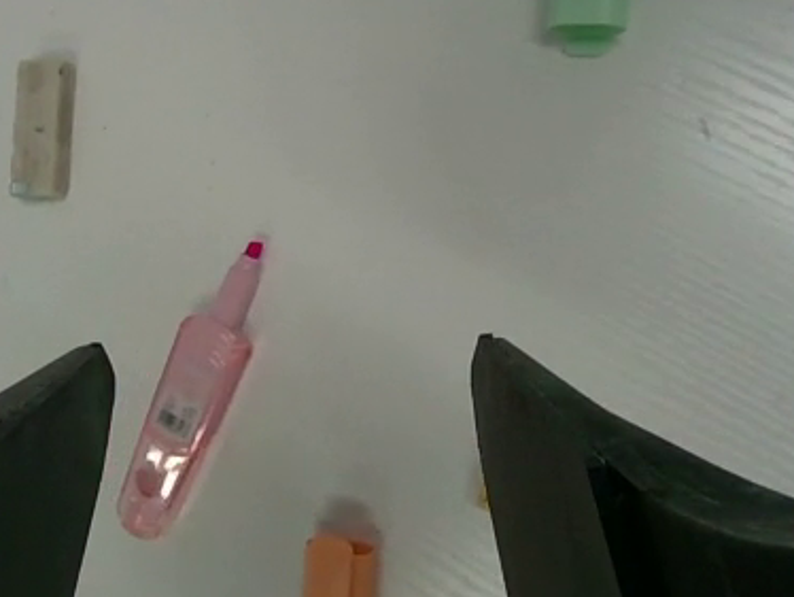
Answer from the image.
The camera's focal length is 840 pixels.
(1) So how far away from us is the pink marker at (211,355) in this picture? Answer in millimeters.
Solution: 290
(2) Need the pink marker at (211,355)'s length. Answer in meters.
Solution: 0.11
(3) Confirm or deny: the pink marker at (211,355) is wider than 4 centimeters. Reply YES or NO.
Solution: NO.
